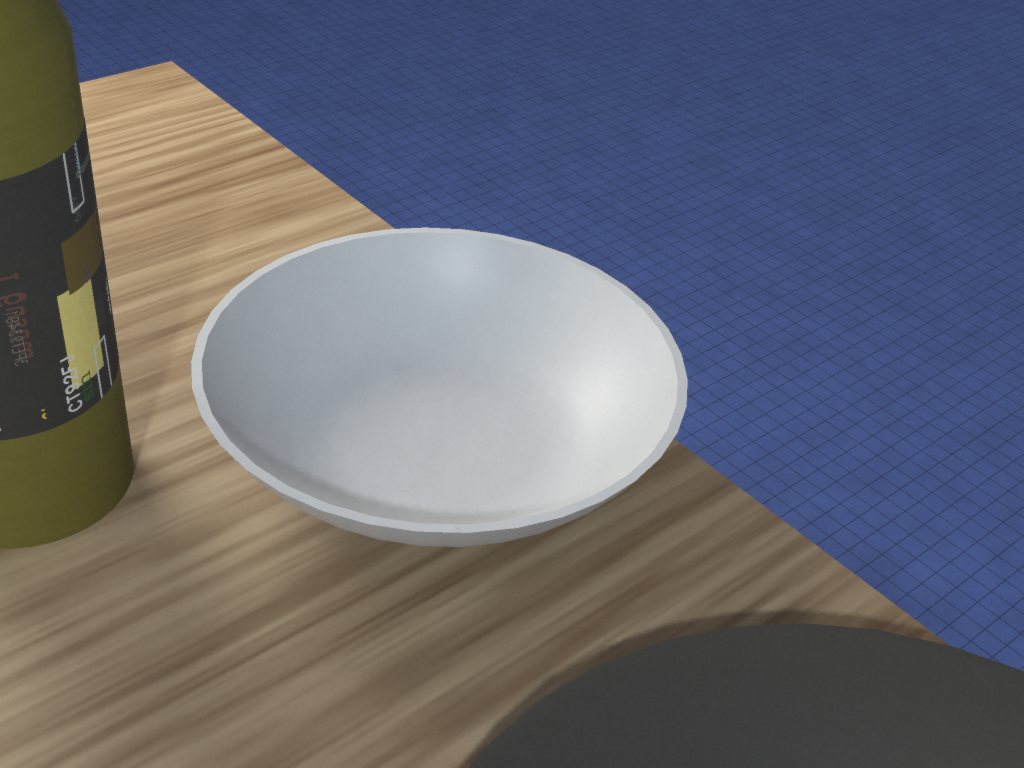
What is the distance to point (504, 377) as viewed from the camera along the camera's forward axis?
0.428m

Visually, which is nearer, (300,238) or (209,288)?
(209,288)

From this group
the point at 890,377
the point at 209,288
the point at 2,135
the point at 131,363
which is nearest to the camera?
the point at 2,135

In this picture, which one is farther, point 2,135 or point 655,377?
point 655,377

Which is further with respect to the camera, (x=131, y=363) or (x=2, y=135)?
(x=131, y=363)

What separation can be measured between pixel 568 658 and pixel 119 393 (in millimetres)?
147

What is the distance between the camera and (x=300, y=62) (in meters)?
2.458

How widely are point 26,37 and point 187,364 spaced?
0.161 m

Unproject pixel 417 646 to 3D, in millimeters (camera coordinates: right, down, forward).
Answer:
(-25, 70, 341)

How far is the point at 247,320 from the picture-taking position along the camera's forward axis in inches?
15.81

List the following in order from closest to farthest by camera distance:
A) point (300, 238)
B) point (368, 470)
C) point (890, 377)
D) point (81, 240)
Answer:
1. point (81, 240)
2. point (368, 470)
3. point (300, 238)
4. point (890, 377)

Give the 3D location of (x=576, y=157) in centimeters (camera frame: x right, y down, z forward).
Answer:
(11.4, -39.9, 224.4)

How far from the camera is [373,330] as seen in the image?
1.414ft

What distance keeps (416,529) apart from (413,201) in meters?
1.794

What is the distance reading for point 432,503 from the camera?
37.8 centimetres

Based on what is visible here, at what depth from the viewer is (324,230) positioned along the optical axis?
50.0 centimetres

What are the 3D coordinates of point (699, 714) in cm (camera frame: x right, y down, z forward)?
(4.6, 8.1, 31.2)

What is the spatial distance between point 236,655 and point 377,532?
5.0cm

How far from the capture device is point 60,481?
34.9 centimetres

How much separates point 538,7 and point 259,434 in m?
2.531

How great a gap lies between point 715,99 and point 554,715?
2.294 m

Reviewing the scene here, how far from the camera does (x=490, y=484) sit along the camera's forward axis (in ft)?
1.269

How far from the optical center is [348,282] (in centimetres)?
43.0
